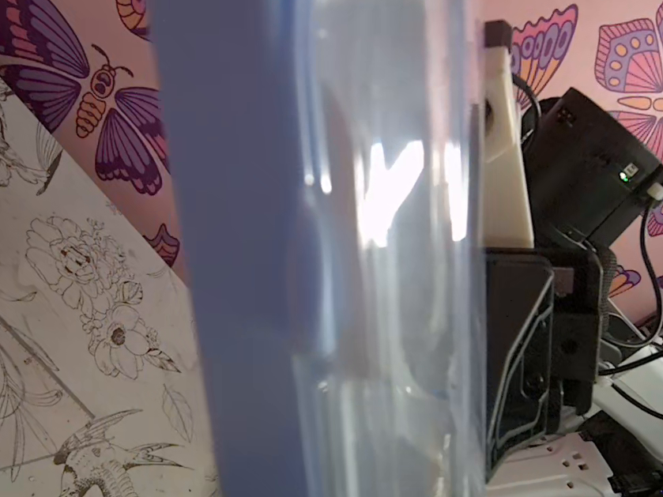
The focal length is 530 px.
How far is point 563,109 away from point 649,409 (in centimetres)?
24.4

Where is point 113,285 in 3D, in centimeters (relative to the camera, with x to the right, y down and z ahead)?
(-22.7, 3.7, 54.9)

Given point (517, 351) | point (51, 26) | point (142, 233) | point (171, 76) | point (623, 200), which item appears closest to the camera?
point (171, 76)

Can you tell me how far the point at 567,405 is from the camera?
0.225 m

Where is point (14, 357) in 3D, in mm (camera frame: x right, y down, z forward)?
(-241, 78, 399)

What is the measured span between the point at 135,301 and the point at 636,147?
1.586 ft

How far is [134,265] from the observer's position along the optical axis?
0.607 metres

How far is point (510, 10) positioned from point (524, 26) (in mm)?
23

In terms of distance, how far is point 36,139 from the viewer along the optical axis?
586 millimetres

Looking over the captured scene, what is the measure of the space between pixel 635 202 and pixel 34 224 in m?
0.493

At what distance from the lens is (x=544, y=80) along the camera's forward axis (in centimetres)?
62.8

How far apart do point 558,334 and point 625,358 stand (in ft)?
0.496

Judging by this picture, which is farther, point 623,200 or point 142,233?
point 142,233

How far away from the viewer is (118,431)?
444 millimetres

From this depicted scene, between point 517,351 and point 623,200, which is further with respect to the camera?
point 623,200

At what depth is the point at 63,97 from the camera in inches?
24.69

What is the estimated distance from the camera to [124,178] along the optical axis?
2.174ft

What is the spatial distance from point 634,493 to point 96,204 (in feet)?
1.982

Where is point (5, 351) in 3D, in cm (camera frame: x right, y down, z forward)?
(-24.6, 7.3, 39.6)

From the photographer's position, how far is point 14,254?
46.0cm

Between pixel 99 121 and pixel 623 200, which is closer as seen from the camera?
pixel 623 200

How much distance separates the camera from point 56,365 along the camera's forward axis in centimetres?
42.7

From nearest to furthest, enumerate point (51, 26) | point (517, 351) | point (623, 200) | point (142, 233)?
1. point (517, 351)
2. point (623, 200)
3. point (51, 26)
4. point (142, 233)
